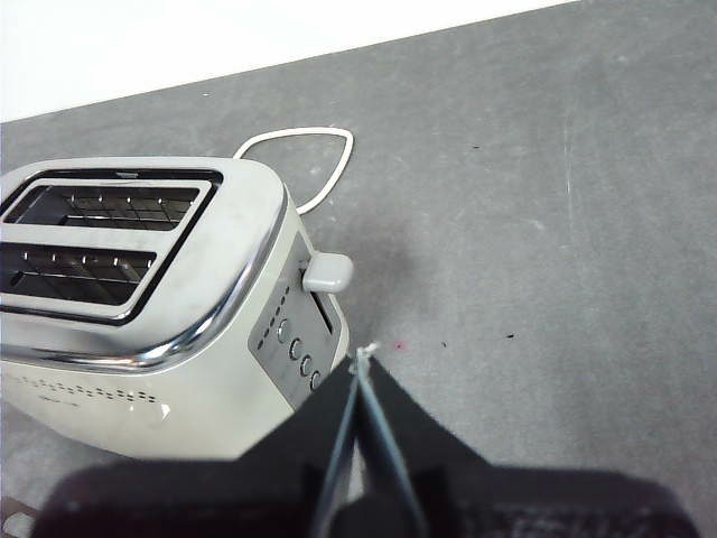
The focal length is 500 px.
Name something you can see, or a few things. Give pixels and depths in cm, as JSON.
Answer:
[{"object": "toaster", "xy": [145, 291], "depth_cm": 26.1}]

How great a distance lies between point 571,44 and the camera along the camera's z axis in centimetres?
63.5

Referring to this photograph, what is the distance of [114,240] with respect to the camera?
0.292m

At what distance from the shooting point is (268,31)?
28.90 inches

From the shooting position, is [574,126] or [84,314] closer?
[84,314]

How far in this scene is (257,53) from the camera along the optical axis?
2.489ft

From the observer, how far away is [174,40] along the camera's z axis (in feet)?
2.444

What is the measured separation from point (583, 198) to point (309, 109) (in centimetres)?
37.0

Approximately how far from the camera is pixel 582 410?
35.4cm

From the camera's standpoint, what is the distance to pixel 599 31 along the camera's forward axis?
0.638 meters

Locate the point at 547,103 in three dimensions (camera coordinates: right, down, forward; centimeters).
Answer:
(20.2, -18.4, 57.1)

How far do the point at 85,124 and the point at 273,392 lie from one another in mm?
678

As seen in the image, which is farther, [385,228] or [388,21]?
[388,21]

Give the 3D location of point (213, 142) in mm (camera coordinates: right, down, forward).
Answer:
(-204, -165, 670)

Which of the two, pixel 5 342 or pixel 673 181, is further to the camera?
pixel 673 181

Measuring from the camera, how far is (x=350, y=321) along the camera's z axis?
1.452ft

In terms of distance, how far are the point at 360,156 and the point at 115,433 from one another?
38.1 cm

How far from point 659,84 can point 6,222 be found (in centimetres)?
61.8
